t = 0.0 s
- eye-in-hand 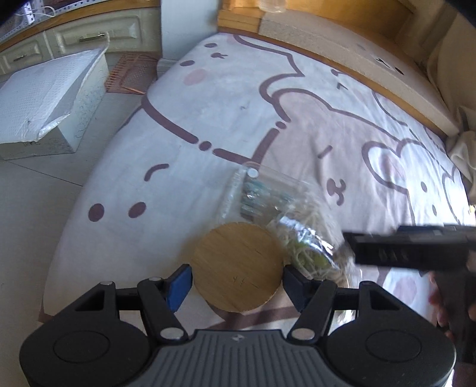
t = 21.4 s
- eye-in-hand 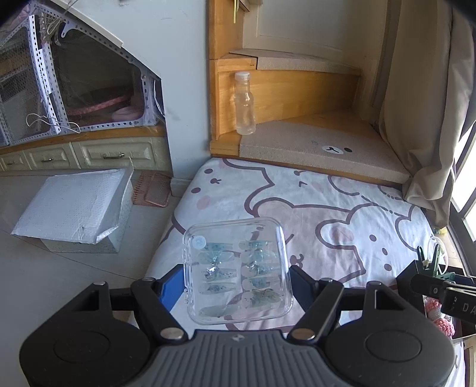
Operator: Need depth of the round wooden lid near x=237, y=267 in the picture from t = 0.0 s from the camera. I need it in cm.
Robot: 15
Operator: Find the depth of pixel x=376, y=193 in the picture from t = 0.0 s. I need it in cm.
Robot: 24
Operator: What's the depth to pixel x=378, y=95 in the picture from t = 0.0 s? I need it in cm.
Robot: 35
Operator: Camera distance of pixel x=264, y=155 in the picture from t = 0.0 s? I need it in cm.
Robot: 23
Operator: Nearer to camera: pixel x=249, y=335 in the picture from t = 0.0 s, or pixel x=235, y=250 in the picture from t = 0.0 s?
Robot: pixel x=249, y=335 in the picture from t = 0.0 s
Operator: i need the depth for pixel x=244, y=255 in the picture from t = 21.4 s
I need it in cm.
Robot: 14
